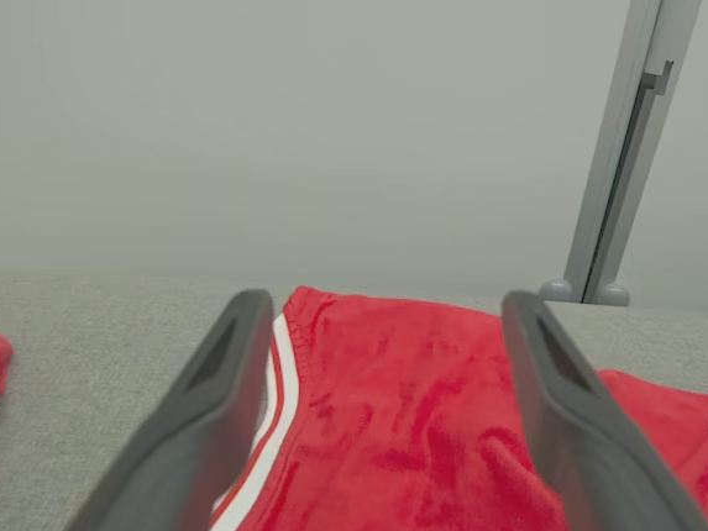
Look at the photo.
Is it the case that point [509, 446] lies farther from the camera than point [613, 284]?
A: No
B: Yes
A
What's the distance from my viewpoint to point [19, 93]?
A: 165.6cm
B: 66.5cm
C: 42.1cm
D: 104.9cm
B
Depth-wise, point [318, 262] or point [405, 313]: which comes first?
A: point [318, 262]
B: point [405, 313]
B
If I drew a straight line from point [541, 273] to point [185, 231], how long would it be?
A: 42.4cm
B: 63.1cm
A
